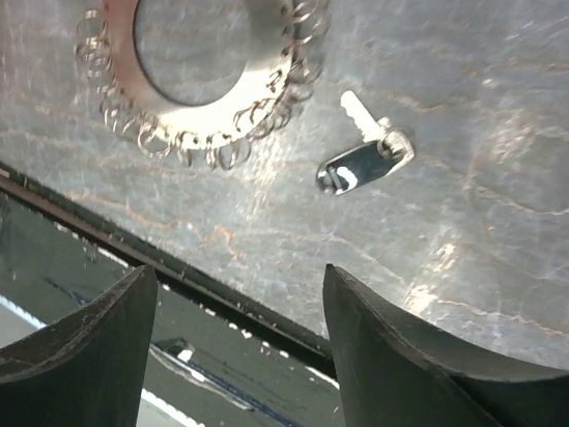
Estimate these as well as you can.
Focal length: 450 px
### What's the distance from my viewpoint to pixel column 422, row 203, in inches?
It's roughly 10.5 inches from the lens.

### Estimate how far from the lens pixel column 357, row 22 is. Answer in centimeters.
The depth is 24.8 centimeters.

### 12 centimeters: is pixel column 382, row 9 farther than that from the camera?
Yep.

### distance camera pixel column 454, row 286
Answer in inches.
About 10.8 inches from the camera.

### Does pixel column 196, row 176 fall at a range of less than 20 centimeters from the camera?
Nope.

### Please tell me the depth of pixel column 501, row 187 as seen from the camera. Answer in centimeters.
Roughly 24.9 centimeters from the viewpoint.

